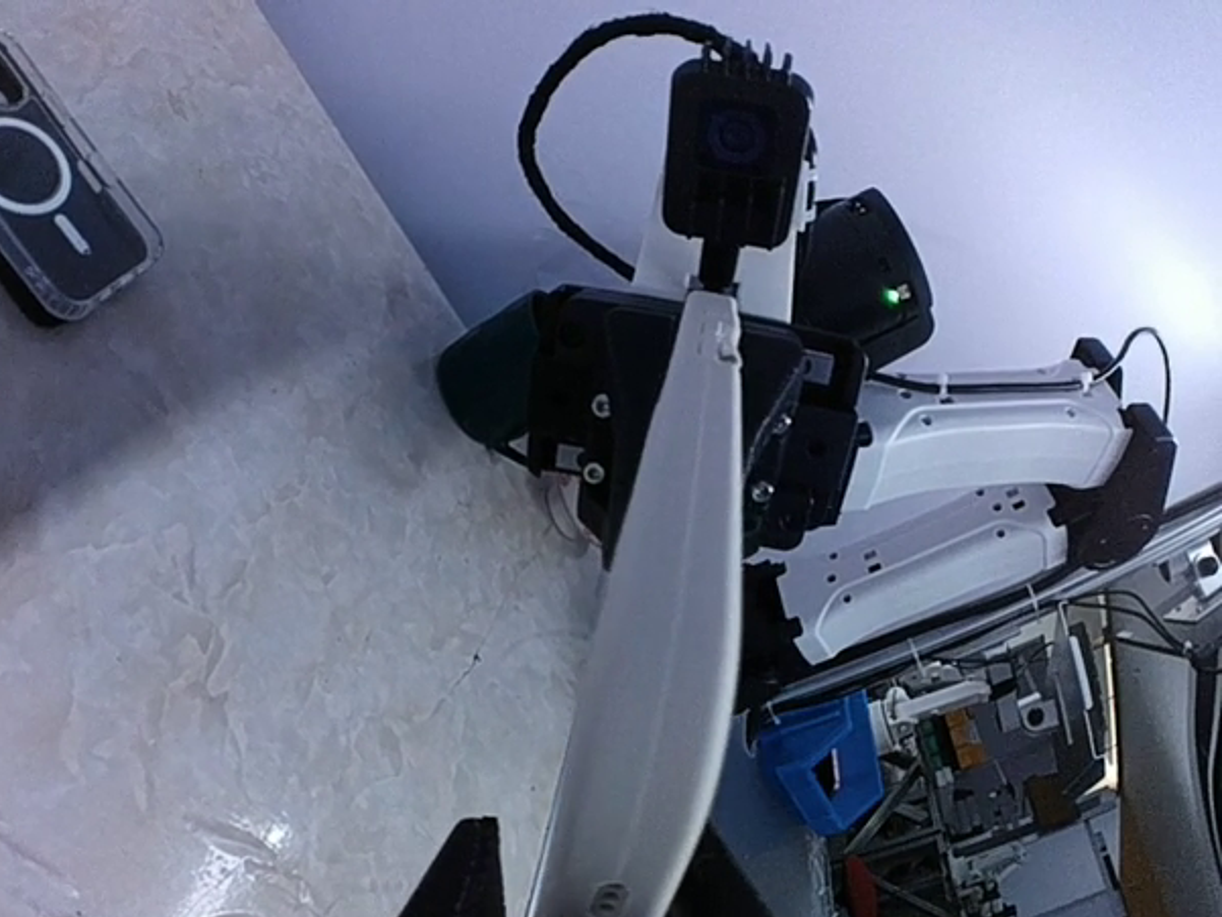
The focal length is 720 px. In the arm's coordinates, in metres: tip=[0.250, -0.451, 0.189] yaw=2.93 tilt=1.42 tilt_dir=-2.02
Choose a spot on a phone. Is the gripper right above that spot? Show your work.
Phone: pixel (23, 177)
Spot straight below the gripper: (89, 900)
Error right in the picture ≈ -0.168 m
Error up in the picture ≈ 0.210 m
Picture right, in the arm's axes = (cos(yaw), sin(yaw)) = (cos(2.93), sin(2.93)) = (-0.978, 0.210)
Picture up, in the arm's axes = (-sin(yaw), cos(yaw)) = (-0.210, -0.978)
Move = error right * picture right + error up * picture up = -0.168 * (-0.978, 0.210) + 0.210 * (-0.210, -0.978) = (0.120, -0.241) m
Goal = tip + move = (0.250, -0.451) + (0.120, -0.241) = (0.370, -0.692) m
Length of the move = sqrt(0.120^2 + (-0.241)^2) = 0.269 m
Lined up (within 0.02 m)? 0.269 >= 0.02, so no
